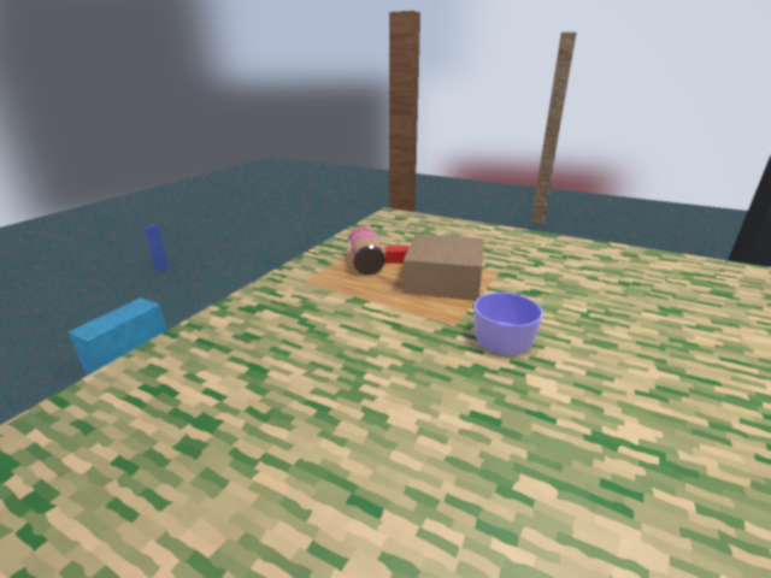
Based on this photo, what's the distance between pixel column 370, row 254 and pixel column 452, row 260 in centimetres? 17.4
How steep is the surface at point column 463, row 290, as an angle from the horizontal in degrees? 90
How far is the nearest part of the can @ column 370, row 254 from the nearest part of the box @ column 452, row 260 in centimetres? 5.1
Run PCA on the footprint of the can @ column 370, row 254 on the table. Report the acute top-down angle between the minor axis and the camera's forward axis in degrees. 80
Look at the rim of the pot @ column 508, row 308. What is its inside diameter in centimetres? 9.7
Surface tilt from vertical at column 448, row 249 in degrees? 90
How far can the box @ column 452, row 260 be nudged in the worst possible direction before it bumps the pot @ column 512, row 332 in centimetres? 7.1
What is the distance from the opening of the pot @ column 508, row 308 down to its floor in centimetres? 5.2
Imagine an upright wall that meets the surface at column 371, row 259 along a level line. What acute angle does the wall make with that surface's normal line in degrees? 90
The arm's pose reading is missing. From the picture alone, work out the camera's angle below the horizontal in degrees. 28
